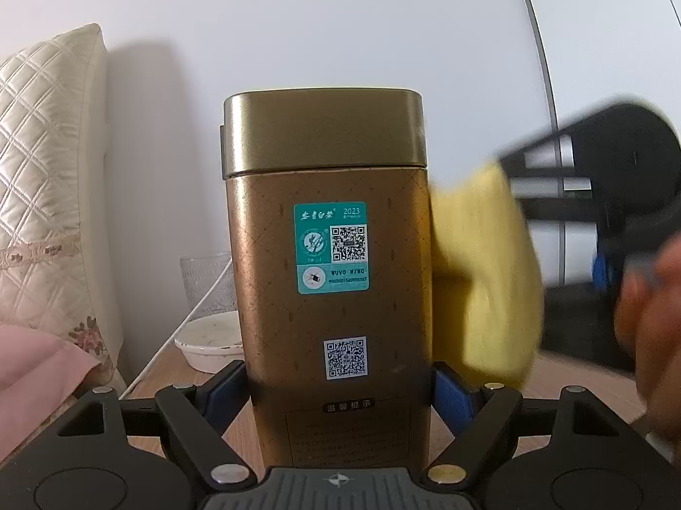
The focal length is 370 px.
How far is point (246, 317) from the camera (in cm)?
10.9
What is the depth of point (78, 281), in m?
0.417
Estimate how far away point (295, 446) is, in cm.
11.5
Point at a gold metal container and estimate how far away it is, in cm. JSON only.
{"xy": [325, 173], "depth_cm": 10.4}
